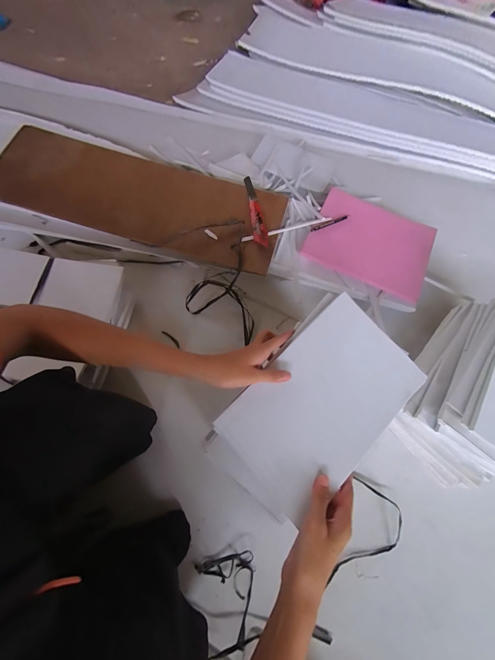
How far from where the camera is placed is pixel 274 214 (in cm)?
64.0

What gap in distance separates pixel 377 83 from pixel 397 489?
1.183 meters

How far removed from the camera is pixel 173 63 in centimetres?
101.0

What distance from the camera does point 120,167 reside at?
2.197 feet

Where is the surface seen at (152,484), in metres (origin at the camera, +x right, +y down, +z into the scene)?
(-0.175, 0.287, 0.508)

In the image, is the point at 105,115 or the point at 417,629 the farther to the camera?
the point at 105,115

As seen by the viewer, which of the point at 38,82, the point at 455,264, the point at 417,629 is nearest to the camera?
the point at 417,629

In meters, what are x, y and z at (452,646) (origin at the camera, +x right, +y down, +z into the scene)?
(0.343, 0.530, 0.458)

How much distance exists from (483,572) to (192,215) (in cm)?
90.3

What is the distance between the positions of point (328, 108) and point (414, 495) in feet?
3.534

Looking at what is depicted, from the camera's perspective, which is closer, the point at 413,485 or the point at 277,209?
the point at 413,485

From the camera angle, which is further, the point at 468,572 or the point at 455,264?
the point at 455,264

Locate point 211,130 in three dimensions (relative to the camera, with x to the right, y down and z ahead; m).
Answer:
(-0.105, -0.578, 0.796)

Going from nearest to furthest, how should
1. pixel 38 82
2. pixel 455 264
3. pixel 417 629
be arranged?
pixel 417 629
pixel 455 264
pixel 38 82

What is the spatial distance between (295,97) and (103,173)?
0.666m

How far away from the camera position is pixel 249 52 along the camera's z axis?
94.2 cm

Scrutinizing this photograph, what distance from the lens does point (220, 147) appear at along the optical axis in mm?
770

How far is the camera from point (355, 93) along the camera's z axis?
89.0 centimetres

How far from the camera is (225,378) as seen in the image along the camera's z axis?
0.338 metres

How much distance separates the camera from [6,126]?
0.769 m

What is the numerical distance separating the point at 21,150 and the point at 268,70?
79.9 centimetres

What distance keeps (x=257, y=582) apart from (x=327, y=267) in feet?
2.021

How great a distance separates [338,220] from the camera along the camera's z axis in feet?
2.101
